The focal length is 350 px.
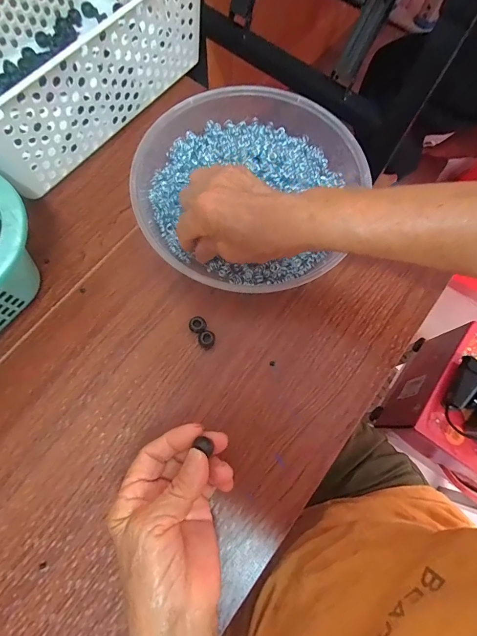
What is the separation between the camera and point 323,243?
251mm

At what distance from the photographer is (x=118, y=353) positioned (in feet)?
1.07

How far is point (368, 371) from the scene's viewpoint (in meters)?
0.33

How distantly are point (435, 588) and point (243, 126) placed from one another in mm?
438

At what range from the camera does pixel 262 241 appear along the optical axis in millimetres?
258

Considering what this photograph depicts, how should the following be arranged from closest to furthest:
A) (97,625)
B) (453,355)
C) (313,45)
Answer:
(97,625)
(453,355)
(313,45)

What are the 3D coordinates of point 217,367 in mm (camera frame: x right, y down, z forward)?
(-19, 45, 319)

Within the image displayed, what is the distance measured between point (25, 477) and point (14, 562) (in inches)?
2.39

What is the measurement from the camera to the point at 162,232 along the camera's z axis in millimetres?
351

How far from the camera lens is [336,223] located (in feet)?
0.80

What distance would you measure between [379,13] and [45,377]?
527 mm

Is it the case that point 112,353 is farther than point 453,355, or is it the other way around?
point 453,355

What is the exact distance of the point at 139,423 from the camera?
0.31 metres

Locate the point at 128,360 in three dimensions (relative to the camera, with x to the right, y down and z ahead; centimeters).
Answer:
(-10.2, 4.0, 32.5)

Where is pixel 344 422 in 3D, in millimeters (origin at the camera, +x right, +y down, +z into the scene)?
(95, 93, 314)

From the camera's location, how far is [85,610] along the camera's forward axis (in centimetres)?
26.5

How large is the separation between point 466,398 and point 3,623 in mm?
541

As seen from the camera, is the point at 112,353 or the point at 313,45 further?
the point at 313,45

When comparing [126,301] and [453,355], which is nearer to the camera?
[126,301]

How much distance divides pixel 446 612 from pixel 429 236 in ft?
0.73

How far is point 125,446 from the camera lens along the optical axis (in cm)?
29.9

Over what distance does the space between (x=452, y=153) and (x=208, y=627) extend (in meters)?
1.24

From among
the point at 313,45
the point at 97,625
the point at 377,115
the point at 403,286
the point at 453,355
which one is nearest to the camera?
the point at 97,625
